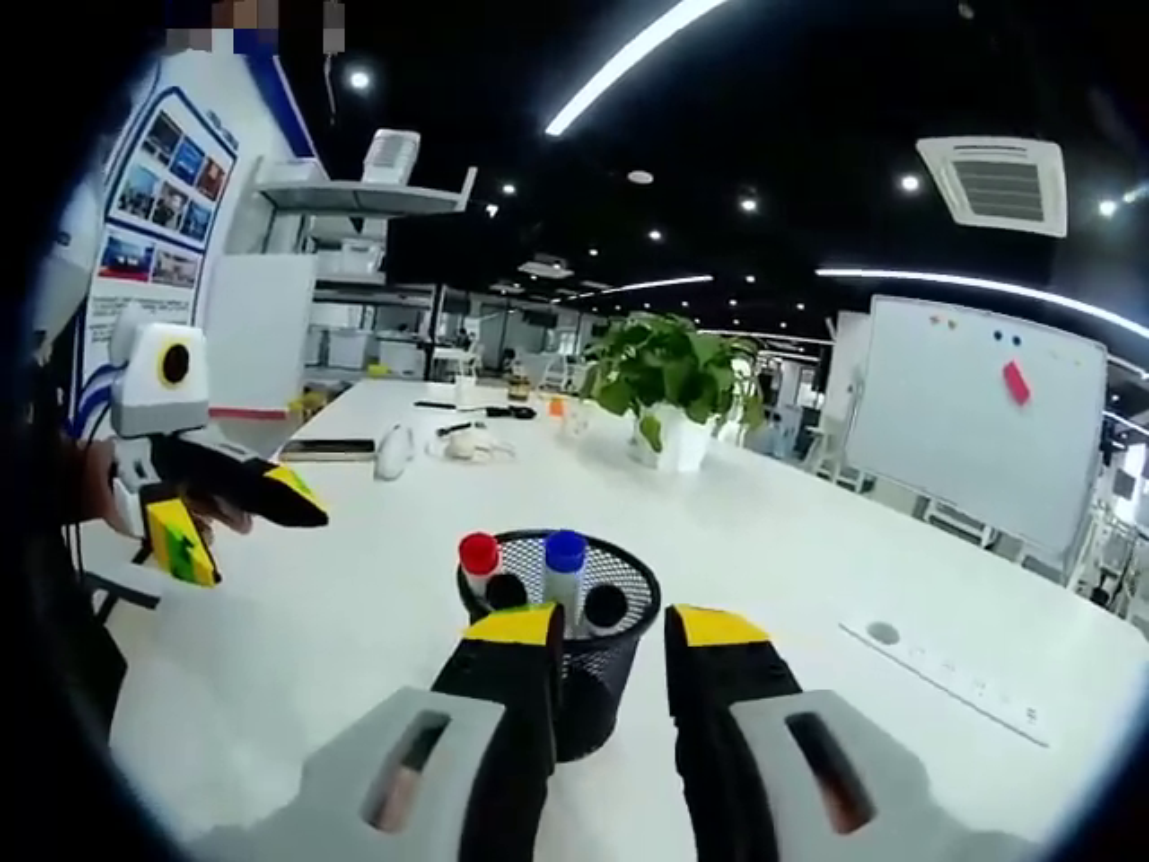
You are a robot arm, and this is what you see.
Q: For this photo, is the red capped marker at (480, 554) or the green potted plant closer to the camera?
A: The red capped marker
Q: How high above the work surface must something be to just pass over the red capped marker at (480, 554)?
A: 12.6 centimeters
